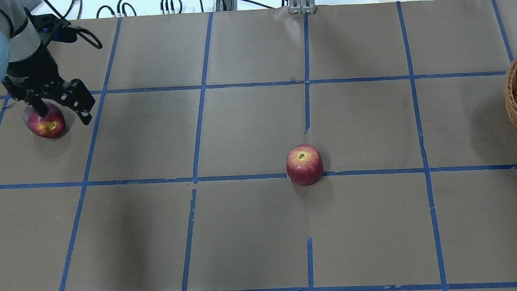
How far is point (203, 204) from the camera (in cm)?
87.0
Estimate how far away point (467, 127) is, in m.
0.908
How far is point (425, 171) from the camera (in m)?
0.872
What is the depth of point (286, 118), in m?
0.946
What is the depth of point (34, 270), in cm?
83.2
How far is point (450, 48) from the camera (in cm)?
99.7
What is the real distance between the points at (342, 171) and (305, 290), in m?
0.256
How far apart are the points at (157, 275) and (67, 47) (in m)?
0.663
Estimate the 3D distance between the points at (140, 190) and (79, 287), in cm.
22.0
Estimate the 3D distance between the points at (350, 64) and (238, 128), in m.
0.307
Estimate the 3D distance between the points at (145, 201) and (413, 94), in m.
0.632
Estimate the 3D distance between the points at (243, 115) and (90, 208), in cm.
37.9
